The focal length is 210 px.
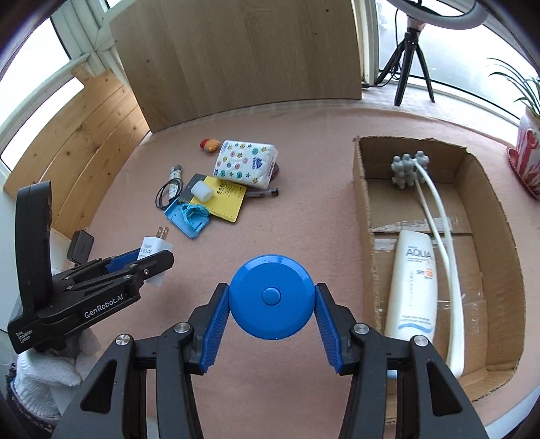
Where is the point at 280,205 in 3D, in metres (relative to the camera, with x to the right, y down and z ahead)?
(0.012, -0.035, 0.251)

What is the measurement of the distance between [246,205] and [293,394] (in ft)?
0.729

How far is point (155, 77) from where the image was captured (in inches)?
13.50

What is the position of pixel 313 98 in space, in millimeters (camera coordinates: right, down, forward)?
(91, -288, 369)

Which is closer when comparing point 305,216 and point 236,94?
point 305,216

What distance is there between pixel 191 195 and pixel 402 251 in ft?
0.876

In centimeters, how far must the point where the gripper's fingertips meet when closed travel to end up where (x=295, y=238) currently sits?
10.5

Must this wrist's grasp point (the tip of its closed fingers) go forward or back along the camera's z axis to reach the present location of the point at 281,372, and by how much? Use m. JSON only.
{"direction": "forward", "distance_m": 0.034}

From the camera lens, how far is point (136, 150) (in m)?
0.456

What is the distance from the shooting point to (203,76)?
0.349 meters

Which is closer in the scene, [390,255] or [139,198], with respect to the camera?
[390,255]

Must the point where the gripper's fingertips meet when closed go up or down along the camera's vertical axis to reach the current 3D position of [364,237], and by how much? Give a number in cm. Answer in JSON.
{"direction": "up", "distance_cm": 3.3}

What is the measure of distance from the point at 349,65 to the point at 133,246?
51.7 cm

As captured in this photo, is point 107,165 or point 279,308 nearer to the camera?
point 279,308

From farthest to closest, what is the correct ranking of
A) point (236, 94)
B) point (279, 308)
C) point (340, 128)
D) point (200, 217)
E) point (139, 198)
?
point (236, 94), point (139, 198), point (340, 128), point (200, 217), point (279, 308)

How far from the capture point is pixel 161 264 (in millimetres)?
176

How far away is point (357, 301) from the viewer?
179 mm

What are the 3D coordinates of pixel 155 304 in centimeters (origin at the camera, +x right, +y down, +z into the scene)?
(-14.7, 8.9, 22.5)

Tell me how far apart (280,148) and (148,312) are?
0.302 meters

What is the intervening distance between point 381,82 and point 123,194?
26.06 inches

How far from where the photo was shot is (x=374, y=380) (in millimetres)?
48

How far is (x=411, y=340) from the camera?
0.064 meters

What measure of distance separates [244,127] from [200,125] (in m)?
0.135

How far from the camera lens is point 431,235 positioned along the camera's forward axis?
0.181m

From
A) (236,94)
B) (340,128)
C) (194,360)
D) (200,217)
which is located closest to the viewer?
(194,360)

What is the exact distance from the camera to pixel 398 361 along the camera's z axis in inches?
2.36

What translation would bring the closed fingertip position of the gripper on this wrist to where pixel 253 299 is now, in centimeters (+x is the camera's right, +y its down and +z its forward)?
(-1.0, -0.1, -2.1)
